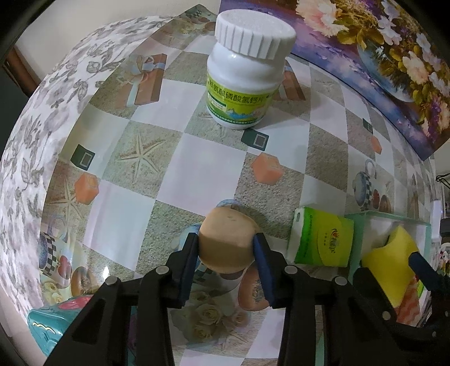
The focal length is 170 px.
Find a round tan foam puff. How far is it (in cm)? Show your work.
Position in the image: (226, 241)
Edge pixels: (219, 273), (234, 209)
Apparent size = sqrt((234 - 219)^2 + (273 - 209)^2) = 66 px
Physical size ≈ 4.8 cm
Distance from the camera = focal length * physical size / apparent size = 170 * 4.8 / 66 = 12.4 cm
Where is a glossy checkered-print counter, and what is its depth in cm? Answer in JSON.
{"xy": [191, 171], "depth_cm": 14.6}
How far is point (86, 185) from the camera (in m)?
0.13
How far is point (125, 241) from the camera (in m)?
0.13
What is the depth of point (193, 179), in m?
0.14
